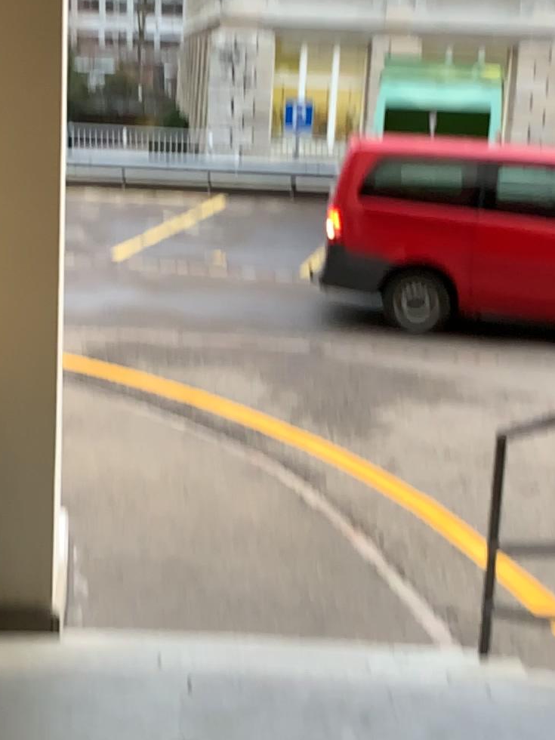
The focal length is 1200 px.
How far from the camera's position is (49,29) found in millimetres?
4123

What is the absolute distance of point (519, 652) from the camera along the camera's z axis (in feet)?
12.1

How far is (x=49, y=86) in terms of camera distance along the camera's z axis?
13.7 feet

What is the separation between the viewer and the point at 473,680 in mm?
2825

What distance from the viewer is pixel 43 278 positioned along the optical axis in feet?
14.4

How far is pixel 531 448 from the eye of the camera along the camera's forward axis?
4.09 m

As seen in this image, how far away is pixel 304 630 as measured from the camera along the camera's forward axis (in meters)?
4.60
